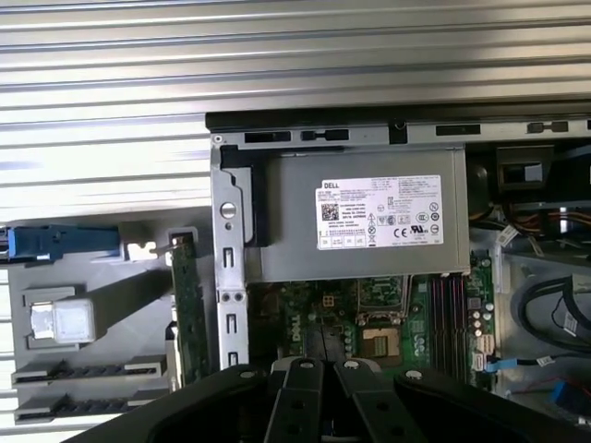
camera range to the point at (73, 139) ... 15 inches
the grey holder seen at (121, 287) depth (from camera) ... 12 inches
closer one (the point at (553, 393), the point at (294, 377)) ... the point at (294, 377)
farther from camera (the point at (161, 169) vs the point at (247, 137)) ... the point at (161, 169)
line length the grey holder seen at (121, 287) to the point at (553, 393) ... 16 inches
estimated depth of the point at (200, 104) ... 15 inches
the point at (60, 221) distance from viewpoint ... 15 inches
